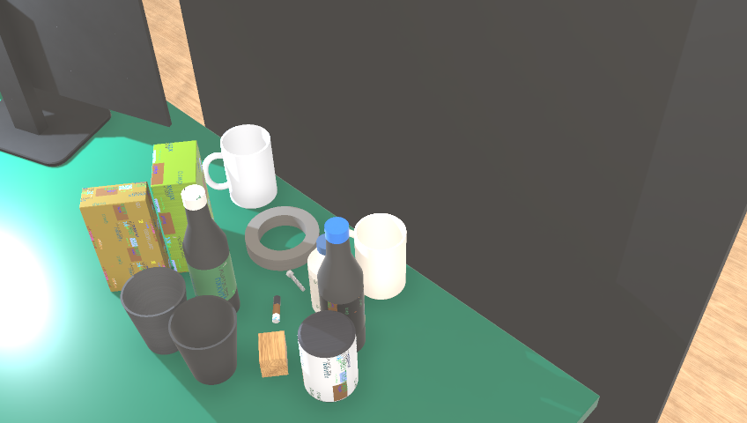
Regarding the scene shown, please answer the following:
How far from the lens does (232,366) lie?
3.732ft

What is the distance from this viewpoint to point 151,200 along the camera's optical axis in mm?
1182

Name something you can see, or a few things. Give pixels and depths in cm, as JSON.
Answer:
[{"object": "block", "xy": [272, 353], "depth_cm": 112.9}]

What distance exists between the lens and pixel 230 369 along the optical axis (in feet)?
3.724

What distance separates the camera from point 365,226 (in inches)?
48.09

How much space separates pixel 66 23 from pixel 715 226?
1.034 m

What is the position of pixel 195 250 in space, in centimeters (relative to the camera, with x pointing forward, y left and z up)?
(111.4, 23.5, -5.2)

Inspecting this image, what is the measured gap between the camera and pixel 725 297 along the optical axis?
2212 millimetres

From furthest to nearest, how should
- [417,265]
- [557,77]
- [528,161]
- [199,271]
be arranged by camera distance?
[417,265] → [528,161] → [557,77] → [199,271]

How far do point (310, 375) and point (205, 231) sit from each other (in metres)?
0.233

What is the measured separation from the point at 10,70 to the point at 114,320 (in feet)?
1.621

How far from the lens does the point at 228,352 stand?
1.101 meters

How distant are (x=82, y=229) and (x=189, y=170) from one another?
0.948ft

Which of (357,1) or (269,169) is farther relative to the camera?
(357,1)

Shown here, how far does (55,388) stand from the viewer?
1.142 meters

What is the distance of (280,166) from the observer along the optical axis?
2102 millimetres

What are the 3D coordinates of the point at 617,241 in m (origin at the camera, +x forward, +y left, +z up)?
(1.401, -0.406, -0.051)
